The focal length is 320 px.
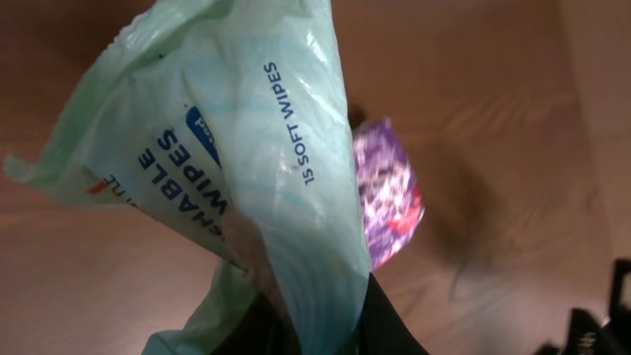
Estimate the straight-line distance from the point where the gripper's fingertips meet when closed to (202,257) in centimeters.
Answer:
21.0

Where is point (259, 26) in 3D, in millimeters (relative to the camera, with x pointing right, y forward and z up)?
(-17, 92, 44)

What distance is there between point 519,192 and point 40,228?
2.124 feet

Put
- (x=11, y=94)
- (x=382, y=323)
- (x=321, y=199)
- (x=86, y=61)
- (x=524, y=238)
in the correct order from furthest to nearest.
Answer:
(x=524, y=238) → (x=86, y=61) → (x=11, y=94) → (x=321, y=199) → (x=382, y=323)

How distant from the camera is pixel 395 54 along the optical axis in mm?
433

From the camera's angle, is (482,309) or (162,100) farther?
(482,309)

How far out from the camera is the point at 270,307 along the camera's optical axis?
7.5 cm

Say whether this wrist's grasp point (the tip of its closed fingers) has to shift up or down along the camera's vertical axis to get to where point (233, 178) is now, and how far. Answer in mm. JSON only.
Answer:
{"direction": "up", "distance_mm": 34}

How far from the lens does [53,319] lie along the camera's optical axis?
221mm

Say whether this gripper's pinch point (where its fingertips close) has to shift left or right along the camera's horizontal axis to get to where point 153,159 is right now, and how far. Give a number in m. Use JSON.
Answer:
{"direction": "left", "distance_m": 0.042}

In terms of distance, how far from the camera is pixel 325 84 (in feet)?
0.301

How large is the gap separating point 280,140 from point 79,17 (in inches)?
10.43

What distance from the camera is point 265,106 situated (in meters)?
0.086

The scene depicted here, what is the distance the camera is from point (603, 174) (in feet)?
2.549

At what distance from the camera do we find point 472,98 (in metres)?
0.518

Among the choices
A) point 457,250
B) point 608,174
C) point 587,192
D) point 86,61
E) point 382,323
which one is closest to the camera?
point 382,323

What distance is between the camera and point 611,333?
1.088 ft

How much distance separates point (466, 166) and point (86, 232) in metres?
0.478

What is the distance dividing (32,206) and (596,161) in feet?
3.401

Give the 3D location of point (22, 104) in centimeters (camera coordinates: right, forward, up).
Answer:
(-20.9, 22.4, 5.3)

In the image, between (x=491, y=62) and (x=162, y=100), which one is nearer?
(x=162, y=100)

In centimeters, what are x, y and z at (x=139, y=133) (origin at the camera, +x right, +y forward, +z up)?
(-4.7, 8.4, 1.2)

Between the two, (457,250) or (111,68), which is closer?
(111,68)

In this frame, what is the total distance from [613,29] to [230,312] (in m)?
1.031

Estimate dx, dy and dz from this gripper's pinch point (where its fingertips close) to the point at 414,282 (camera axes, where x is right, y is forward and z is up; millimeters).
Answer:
(124, 311, -99)

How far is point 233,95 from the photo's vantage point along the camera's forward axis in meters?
0.086

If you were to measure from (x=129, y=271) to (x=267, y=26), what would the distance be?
0.235 metres
